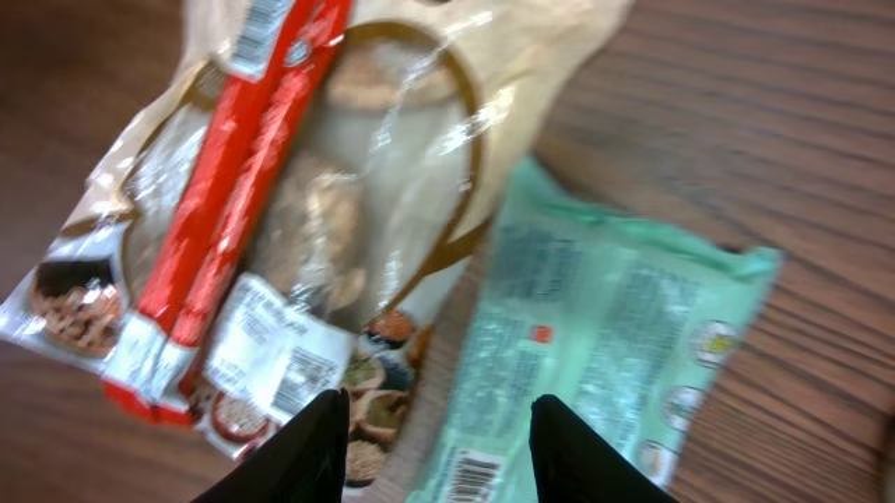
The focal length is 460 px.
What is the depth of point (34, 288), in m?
0.16
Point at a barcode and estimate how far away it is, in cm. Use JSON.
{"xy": [256, 44], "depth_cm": 13.6}
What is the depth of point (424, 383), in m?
0.17
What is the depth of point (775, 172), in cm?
13.7
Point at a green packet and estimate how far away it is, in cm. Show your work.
Position in the image: (620, 302)
Edge pixels: (469, 330), (693, 413)
Size in the image = √((693 - 469)² + (413 - 330)²) = 239 px
Actual size ≈ 6.5 cm
Depth = focal length × actual size / size in the image = 460 × 6.5 / 239 = 12.5 cm
